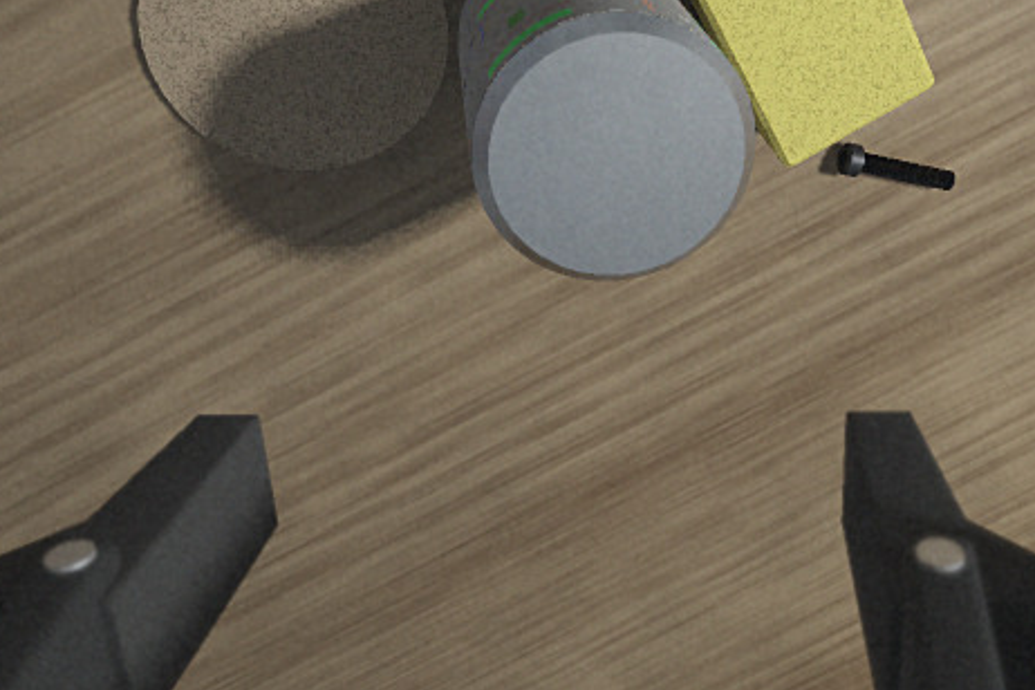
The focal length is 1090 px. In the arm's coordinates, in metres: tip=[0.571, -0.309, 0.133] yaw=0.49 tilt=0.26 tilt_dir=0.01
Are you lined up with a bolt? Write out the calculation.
Bolt: at (892, 169)
Where the gripper would land: (491, 111)
Offset right in the picture ≈ 0.148 m
Offset up in the picture ≈ -0.073 m
Picture right, in the arm's axes = (cos(yaw), sin(yaw)) = (cos(0.49), sin(0.49)) = (0.882, 0.471)
Picture up, in the arm's axes = (-sin(yaw), cos(yaw)) = (-0.471, 0.882)
Move = offset right · picture right + offset up · picture up = 0.148 · (0.882, 0.471) + (-0.073) · (-0.471, 0.882) = (0.165, 0.005) m
New position = tip + move = (0.571, -0.309) + (0.165, 0.005) = (0.736, -0.304) m
Distance to move = √(0.165² + 0.005²) = 0.165 m
Lined up (within 0.02 m)? 0.165 ≥ 0.02, so no
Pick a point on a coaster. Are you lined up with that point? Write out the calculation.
Coaster: at (294, 25)
Where the gripper would land: (491, 111)
Offset right in the picture ≈ -0.057 m
Offset up in the picture ≈ -0.003 m
Picture right, in the arm's axes = (cos(yaw), sin(yaw)) = (cos(0.49), sin(0.49)) = (0.882, 0.471)
Picture up, in the arm's axes = (-sin(yaw), cos(yaw)) = (-0.471, 0.882)
Move = offset right · picture right + offset up · picture up = -0.057 · (0.882, 0.471) + (-0.003) · (-0.471, 0.882) = (-0.049, -0.029) m
New position = tip + move = (0.571, -0.309) + (-0.049, -0.029) = (0.522, -0.338) m
Distance to move = √((-0.049)² + (-0.029)²) = 0.057 m
Lined up (within 0.02 m)? 0.057 ≥ 0.02, so no
